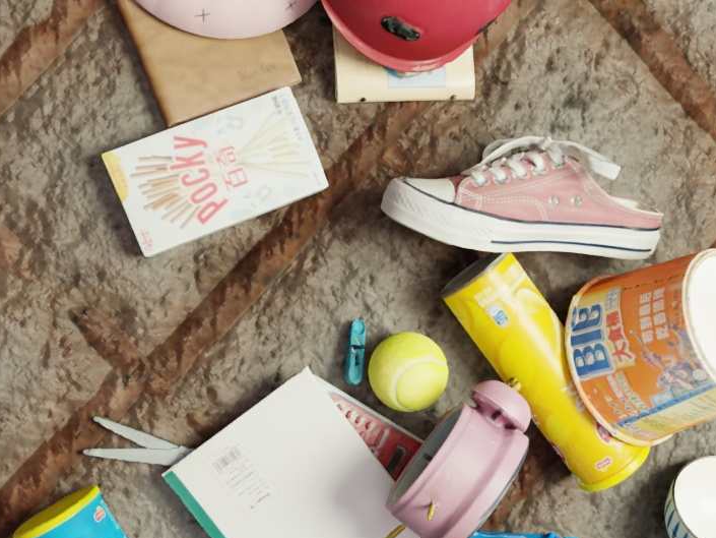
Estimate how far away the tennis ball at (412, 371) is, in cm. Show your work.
Edges: (367, 371), (448, 371)
Physical size across the view ≈ 6.7 cm
Apparent size = 448 - 367 = 81 px
Focal length ≈ 930 px
Depth = focal length * physical size / apparent size = 930 * 6.7 / 81 = 76.9 cm
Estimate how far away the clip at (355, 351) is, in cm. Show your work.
Edges: (358, 318), (352, 385)
Physical size across the view ≈ 5.6 cm
Apparent size = sqrt((358 - 352)^2 + (385 - 318)^2) = 67 px
Depth = focal length * physical size / apparent size = 930 * 5.6 / 67 = 77.7 cm
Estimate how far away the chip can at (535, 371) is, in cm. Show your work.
Edges: (470, 266), (622, 481)
Physical size across the view ≈ 22.1 cm
Apparent size = sqrt((622 - 470)^2 + (481 - 266)^2) = 263 px
Depth = focal length * physical size / apparent size = 930 * 22.1 / 263 = 78.1 cm
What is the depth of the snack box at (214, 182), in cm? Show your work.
Edges: (121, 205), (310, 134)
Physical size across the view ≈ 16.0 cm
Apparent size = sqrt((310 - 121)^2 + (205 - 134)^2) = 202 px
Depth = focal length * physical size / apparent size = 930 * 16.0 / 202 = 73.7 cm
